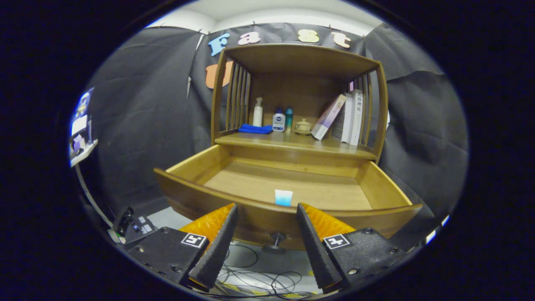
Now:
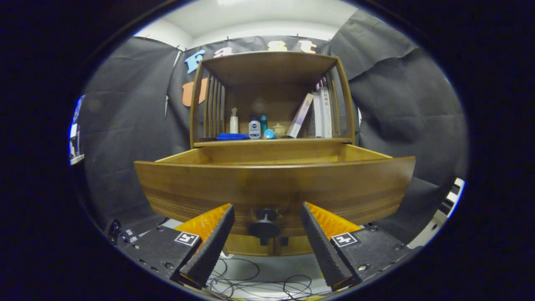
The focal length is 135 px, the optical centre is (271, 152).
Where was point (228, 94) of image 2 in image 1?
[254, 81]
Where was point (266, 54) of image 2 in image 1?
[296, 47]
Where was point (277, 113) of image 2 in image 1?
[305, 107]
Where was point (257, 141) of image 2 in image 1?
[280, 147]
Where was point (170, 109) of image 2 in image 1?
[192, 90]
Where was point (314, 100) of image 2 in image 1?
[347, 102]
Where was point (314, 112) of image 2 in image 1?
[345, 115]
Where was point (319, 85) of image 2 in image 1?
[353, 84]
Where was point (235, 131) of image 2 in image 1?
[259, 122]
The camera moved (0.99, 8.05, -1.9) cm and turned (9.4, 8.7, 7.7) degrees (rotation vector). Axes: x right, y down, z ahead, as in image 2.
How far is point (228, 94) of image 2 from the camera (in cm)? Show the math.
Match in image 1: (254, 81)
Lens distortion: too large to triangulate
Depth ≈ 70.2 cm
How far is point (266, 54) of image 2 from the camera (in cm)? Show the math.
Match in image 1: (296, 47)
Lens distortion: too large to triangulate
Depth ≈ 37.4 cm
